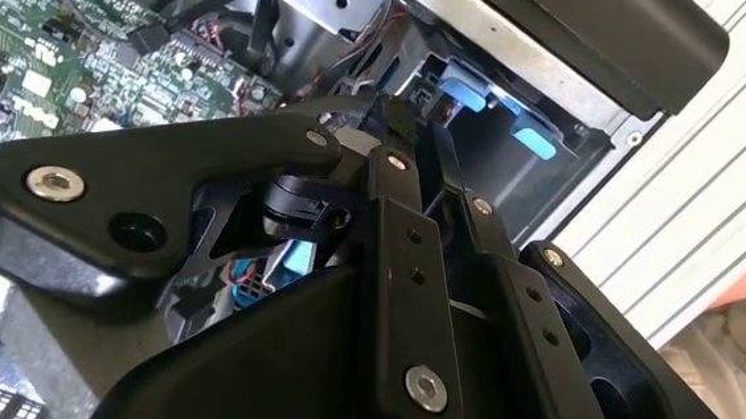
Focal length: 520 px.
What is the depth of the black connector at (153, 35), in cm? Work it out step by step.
True size ≈ 1.9 cm
Edges: (133, 46), (167, 29)
Apparent size = sqrt((167 - 133)^2 + (46 - 29)^2) = 38 px
Distance = focal length * true size / apparent size = 520 * 1.9 / 38 = 26.0 cm
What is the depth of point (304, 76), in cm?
31.9
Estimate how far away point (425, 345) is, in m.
0.070
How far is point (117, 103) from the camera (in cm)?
30.7
